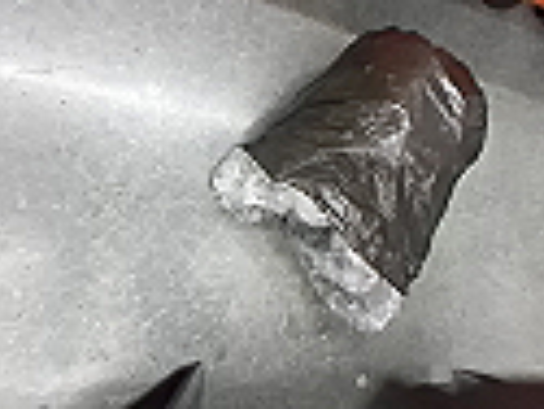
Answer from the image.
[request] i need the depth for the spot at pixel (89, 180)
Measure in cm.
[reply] 52.7
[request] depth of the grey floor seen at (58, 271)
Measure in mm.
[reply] 510
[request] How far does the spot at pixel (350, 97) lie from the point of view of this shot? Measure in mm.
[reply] 487
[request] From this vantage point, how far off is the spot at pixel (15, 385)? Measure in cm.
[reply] 48.9
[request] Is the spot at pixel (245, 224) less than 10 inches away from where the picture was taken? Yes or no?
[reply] No.
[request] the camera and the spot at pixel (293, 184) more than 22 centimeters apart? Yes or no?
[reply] Yes.
